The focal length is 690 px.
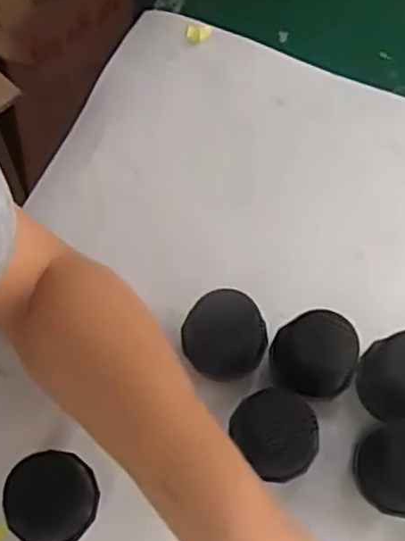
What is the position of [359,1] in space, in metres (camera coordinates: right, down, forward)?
(0.124, -0.213, 0.556)

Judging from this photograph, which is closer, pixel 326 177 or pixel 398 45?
pixel 326 177

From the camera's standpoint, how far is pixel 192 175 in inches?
18.98

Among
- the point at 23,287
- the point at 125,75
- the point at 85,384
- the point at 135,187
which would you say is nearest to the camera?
the point at 85,384

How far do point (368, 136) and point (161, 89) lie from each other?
155 mm

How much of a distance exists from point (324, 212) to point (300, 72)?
0.408ft

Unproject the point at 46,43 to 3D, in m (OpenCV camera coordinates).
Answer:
(-0.235, -0.343, 1.045)

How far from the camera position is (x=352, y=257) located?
0.452m

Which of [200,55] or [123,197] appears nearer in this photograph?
[123,197]

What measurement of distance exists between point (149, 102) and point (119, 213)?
9.3 centimetres

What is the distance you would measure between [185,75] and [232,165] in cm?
8.9

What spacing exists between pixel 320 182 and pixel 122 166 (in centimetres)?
13.7

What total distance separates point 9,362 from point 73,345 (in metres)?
0.124

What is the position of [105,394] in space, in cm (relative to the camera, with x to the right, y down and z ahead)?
(-4.1, 5.2, 29.1)

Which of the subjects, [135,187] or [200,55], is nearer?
[135,187]

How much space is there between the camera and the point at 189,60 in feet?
1.723

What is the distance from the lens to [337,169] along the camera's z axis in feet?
1.588

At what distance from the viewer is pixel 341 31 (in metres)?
0.538

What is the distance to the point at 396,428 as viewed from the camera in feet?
1.236

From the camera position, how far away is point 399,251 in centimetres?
45.6

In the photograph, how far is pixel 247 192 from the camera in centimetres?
47.3

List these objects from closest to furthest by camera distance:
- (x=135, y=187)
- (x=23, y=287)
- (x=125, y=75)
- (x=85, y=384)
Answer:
(x=85, y=384) < (x=23, y=287) < (x=135, y=187) < (x=125, y=75)

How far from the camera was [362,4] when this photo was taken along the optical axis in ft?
1.814
